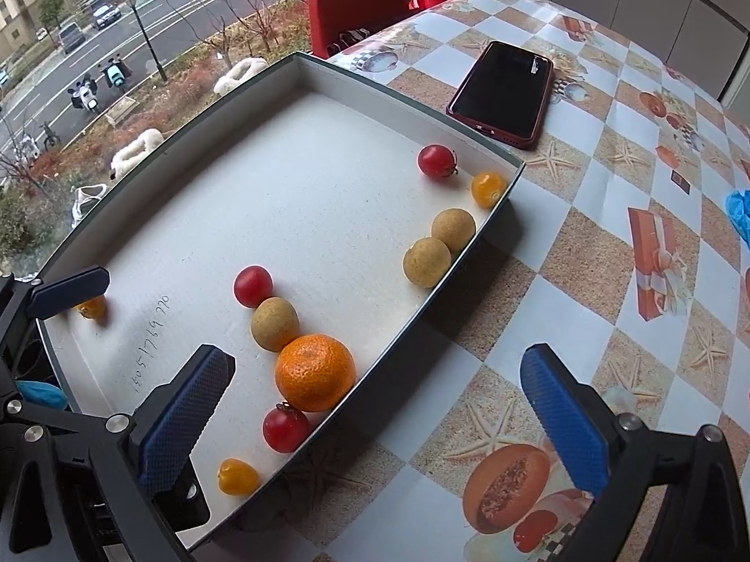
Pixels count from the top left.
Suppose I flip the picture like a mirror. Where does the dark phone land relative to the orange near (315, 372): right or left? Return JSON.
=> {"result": "left"}
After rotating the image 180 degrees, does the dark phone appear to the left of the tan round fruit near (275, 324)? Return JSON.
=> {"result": "yes"}
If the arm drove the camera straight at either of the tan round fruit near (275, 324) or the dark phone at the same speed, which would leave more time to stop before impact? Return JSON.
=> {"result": "the dark phone"}
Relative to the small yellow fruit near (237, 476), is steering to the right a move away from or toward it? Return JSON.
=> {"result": "away from"}
